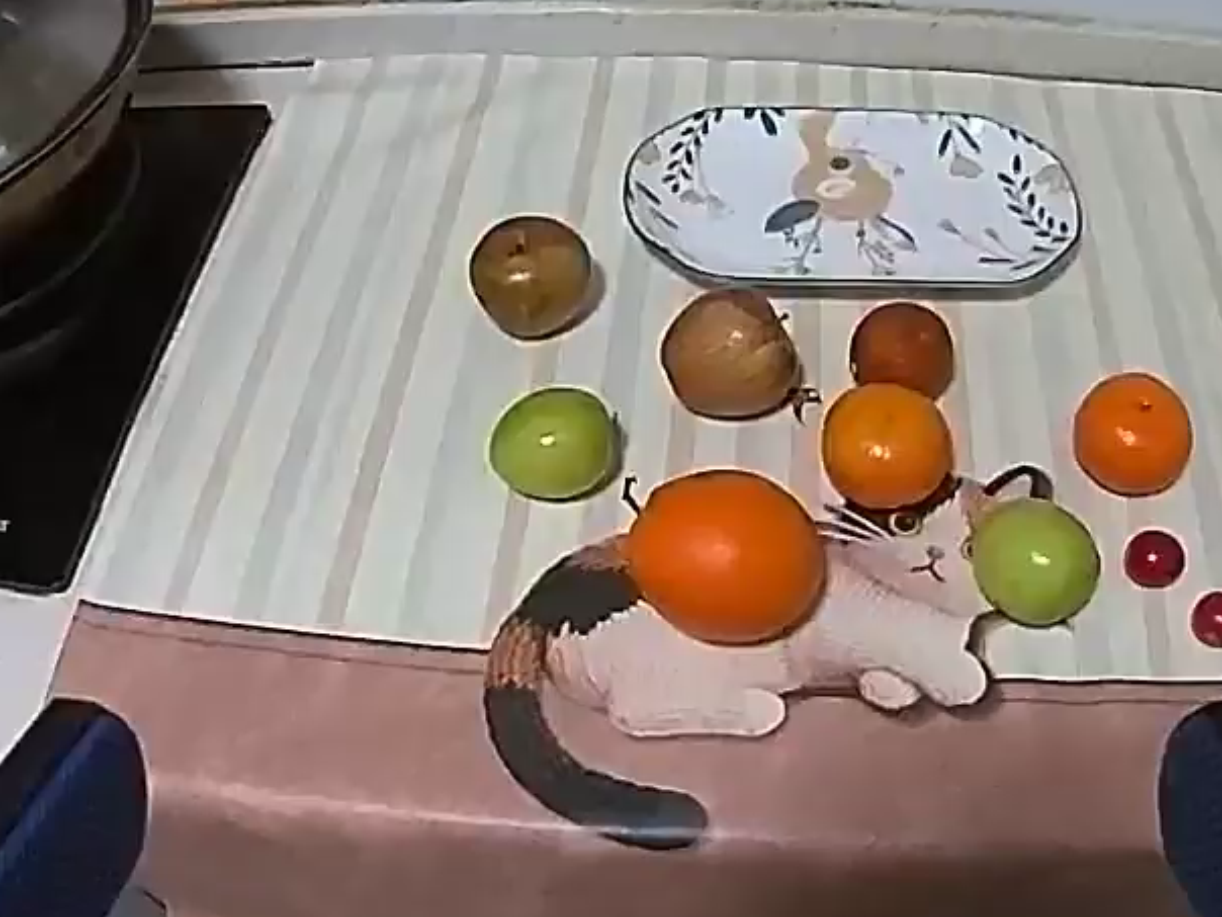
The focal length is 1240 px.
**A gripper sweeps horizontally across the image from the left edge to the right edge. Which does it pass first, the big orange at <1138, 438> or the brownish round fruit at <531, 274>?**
the brownish round fruit

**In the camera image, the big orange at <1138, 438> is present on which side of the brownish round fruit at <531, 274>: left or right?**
right

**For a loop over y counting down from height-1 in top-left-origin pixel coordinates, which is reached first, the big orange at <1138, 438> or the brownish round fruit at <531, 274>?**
the big orange

